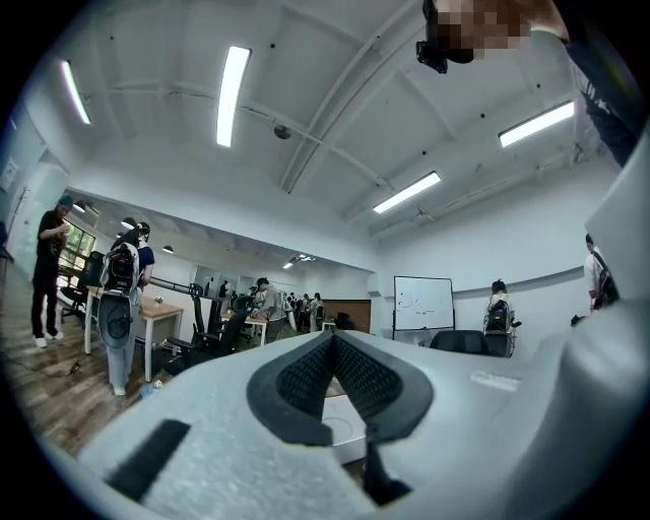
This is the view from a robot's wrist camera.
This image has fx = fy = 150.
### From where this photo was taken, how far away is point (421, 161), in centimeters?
It's roughly 198.9 cm from the lens.

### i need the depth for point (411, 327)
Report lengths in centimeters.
Somewhere near 211.6 cm.

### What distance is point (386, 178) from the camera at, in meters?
It's roughly 2.509 m from the lens.

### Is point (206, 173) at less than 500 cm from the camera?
yes

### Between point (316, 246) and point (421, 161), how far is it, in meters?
~2.483 m

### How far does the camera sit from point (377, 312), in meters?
About 3.685 m.

